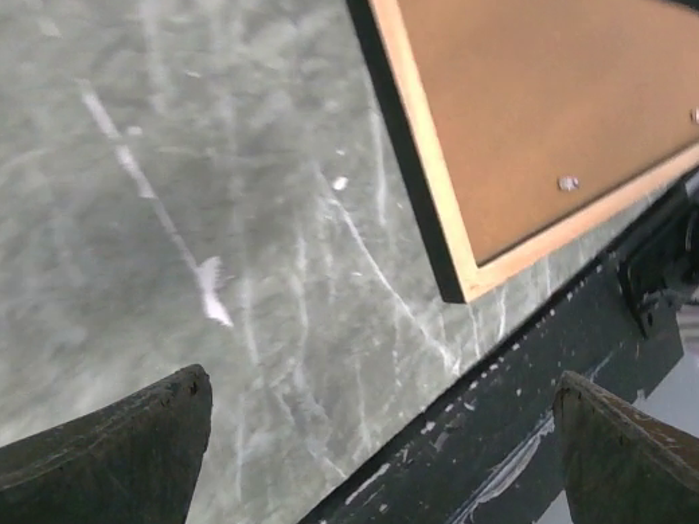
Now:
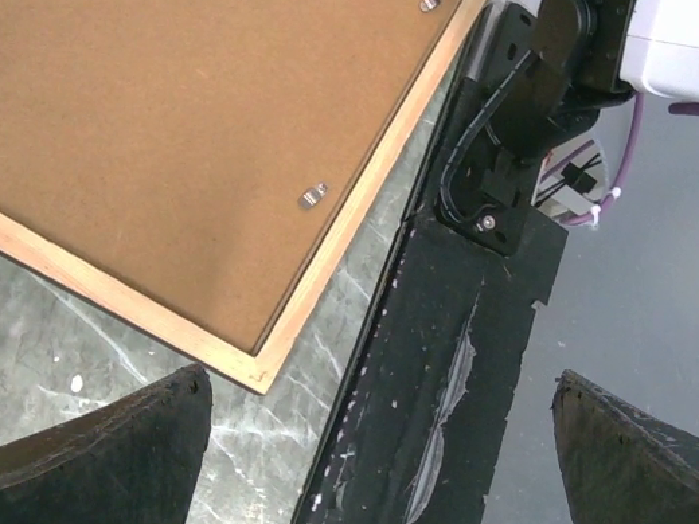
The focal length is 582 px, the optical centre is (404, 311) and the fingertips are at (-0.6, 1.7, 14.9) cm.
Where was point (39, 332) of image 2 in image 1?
[342, 121]
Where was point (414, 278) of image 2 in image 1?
[581, 303]
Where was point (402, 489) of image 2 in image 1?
[484, 468]
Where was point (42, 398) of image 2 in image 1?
[312, 173]
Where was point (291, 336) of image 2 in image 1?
[503, 274]
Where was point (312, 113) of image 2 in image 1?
[599, 124]
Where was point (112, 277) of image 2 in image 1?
[434, 125]
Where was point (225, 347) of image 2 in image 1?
[465, 241]
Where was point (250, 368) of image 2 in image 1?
[471, 274]
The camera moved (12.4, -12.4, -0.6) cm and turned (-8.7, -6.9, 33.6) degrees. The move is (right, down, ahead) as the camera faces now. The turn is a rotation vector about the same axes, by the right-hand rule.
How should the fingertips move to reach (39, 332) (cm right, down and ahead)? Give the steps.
Same point in image 1: (342, 121)
Lens distortion: small
Corrected for the turn = (342, 121) rotated by (8.7, 6.9, -33.6) degrees = (283, 77)
Shift in y = 77 - 332 = -255 px
Pixels from centre = 77 - 311 = -234 px
Depth = (focal length * move down - pixels from centre * move ahead) / shift = (582 * (-12.4) - (-234) * (-0.6)) / (-255) = (-7216.8 - 140.4) / (-255) = -7357.2 / (-255) = 28.9 cm
Right of the camera ≈ -18.3 cm
Down from the camera ≈ 1.1 cm
From the fingertips = (right, down, depth) - fingertips = (-18.3, 1.1, 28.9) - (-0.6, 1.7, 14.9) = (-17.7, -0.6, 14.0) cm
Would the fingertips close on that exact spot? no
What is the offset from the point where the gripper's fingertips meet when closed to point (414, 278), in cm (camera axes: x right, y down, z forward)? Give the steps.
Same point in image 1: (581, 303)
Lens distortion: small
Corrected for the turn = (581, 303) rotated by (8.7, 6.9, -33.6) degrees = (600, 91)
Shift in y = 91 - 278 = -187 px
Pixels from centre = 91 - 311 = -220 px
Depth = (focal length * move down - pixels from centre * move ahead) / shift = (582 * (-12.4) - (-220) * (-0.6)) / (-187) = (-7216.8 - 132) / (-187) = -7348.8 / (-187) = 39.3 cm
Right of the camera = (x - centre x) * depth / focal length = (414 - 404) * 39.3 / 582 = 0.7 cm
Down from the camera = (y - centre y) * depth / focal length = (278 - 311) * 39.3 / 582 = -2.2 cm
From the fingertips = (right, down, depth) - fingertips = (0.7, -2.2, 39.3) - (-0.6, 1.7, 14.9) = (1.3, -3.9, 24.4) cm
Would the fingertips close on that exact spot? no
